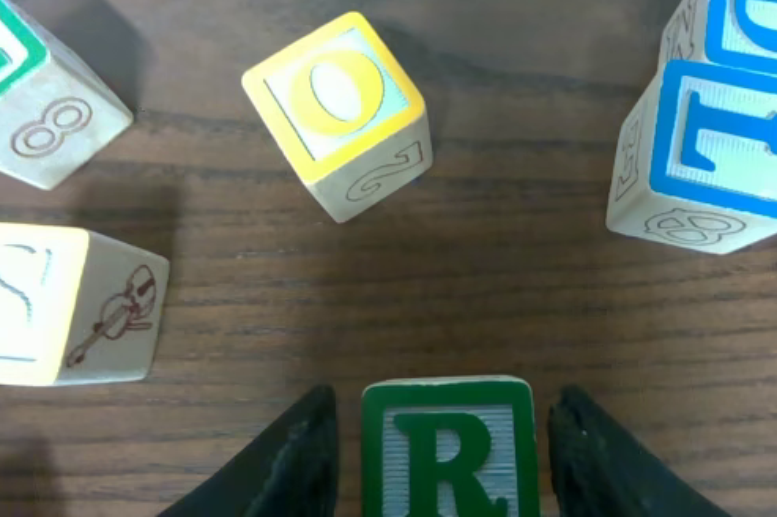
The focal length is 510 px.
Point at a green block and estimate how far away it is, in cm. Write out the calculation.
Pixel: (448, 427)
Opposite edges: (363, 446), (535, 446)
Span in pixels = 535 − 363 = 172 px
True span ≈ 2.8 cm
Depth = focal length × true span ÷ span in pixels = 510 × 2.8 ÷ 172 = 8.3 cm
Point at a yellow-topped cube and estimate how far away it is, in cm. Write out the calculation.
Pixel: (333, 93)
Opposite edges: (299, 40), (393, 189)
Span in pixels = √((393 − 299)² + (189 − 40)²) = 176 px
True span ≈ 3.9 cm
Depth = focal length × true span ÷ span in pixels = 510 × 3.9 ÷ 176 = 11.3 cm
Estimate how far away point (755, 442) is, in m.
0.112
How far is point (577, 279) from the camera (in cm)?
12.3
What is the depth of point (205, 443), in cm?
11.6
